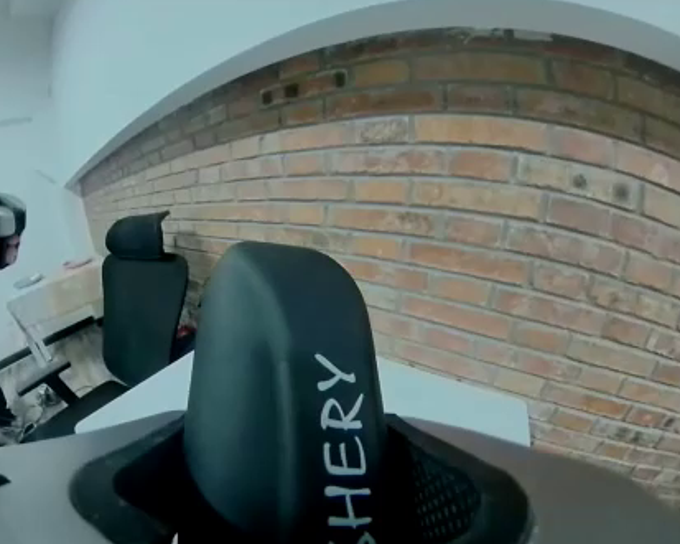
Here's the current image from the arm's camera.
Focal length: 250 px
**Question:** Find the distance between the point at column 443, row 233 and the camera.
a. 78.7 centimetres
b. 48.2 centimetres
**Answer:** b

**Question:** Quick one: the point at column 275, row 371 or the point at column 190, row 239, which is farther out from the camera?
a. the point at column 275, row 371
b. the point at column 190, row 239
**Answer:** b

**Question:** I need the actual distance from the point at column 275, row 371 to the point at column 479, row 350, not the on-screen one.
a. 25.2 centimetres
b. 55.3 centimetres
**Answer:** b

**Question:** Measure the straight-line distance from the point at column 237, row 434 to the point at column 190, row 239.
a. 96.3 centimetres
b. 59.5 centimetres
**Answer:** a

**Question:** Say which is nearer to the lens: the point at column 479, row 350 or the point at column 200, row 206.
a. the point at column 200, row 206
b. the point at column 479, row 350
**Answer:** b

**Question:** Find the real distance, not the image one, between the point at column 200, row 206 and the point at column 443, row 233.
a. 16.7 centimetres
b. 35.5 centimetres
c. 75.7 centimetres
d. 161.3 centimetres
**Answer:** c

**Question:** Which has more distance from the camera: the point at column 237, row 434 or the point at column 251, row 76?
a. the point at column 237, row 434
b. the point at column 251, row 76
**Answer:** b

